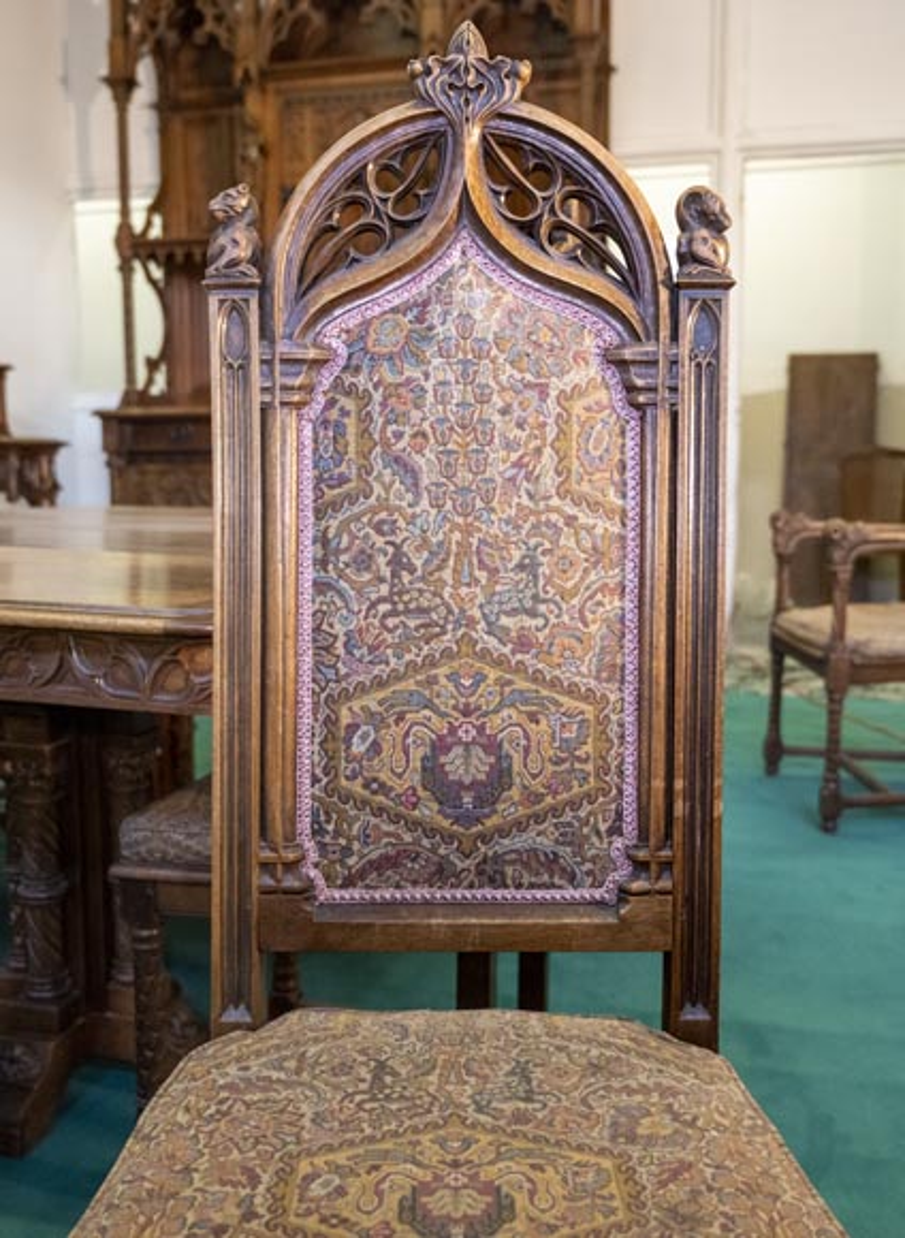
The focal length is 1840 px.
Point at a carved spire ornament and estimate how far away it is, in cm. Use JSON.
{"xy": [468, 80], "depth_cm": 149.8}
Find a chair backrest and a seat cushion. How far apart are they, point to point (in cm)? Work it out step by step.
Chair backrest: pixel (464, 553), depth ≈ 154.8 cm
Seat cushion: pixel (453, 1138), depth ≈ 134.0 cm
Difference in the image plane ≈ 43.2 cm
Depth difference = 154.8 - 134.0 = 20.8 cm
Total distance = sqrt(difference in the image plane^2 + depth difference^2) = sqrt(43.2^2 + 20.8^2) = 47.9 cm
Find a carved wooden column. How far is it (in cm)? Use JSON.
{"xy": [699, 611], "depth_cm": 154.1}
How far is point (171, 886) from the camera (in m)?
1.962
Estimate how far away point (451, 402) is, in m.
1.538
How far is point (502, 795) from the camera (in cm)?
156.6
